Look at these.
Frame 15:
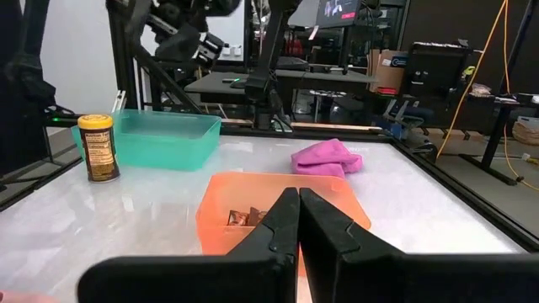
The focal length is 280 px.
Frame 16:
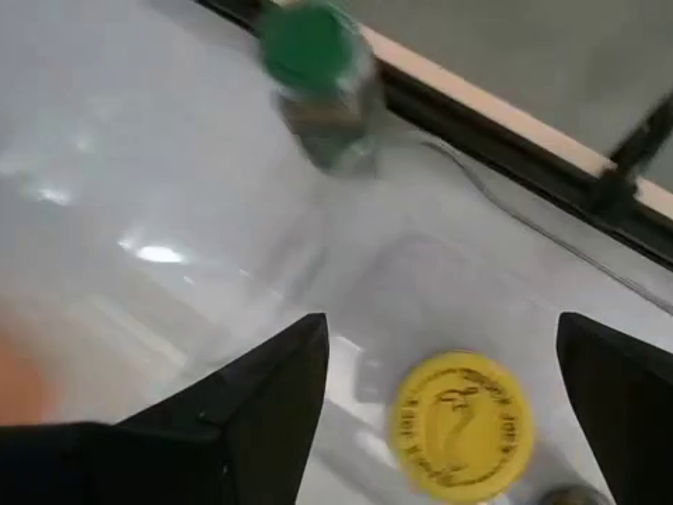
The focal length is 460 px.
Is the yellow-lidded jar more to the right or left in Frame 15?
left
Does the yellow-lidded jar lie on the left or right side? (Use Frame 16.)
right
